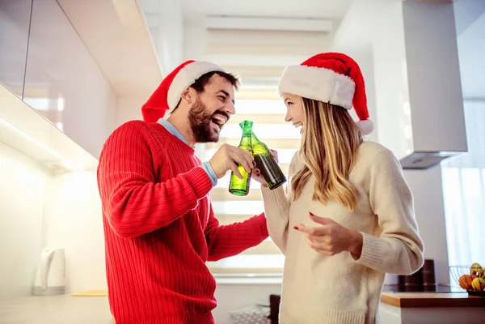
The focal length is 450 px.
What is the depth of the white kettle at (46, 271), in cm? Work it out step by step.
Endpoints: (48, 248), (48, 295)
Real span ~ 20.4 cm
Apparent span = 295 - 248 = 47 px
Distance from the camera = focal length * real span / apparent span = 450 * 20.4 / 47 = 195.3 cm
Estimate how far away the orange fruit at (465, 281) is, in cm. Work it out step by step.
Endpoints: (466, 274), (466, 290)
Real span ~ 7.2 cm
Apparent span = 290 - 274 = 16 px
Distance from the camera = focal length * real span / apparent span = 450 * 7.2 / 16 = 202.5 cm
